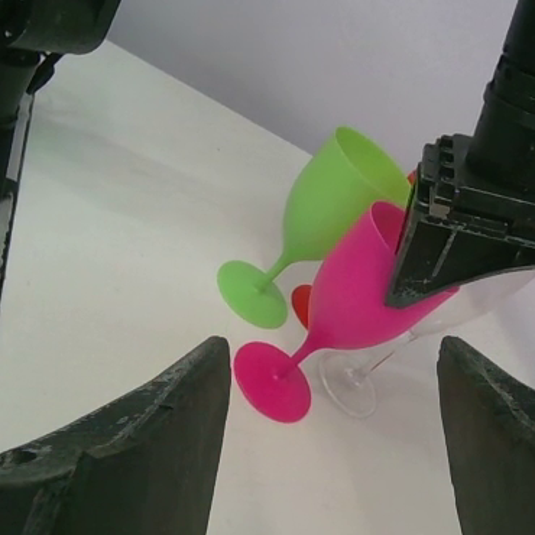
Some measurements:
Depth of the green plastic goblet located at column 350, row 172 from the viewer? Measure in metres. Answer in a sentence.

The camera depth at the green plastic goblet located at column 350, row 172 is 0.402 m.

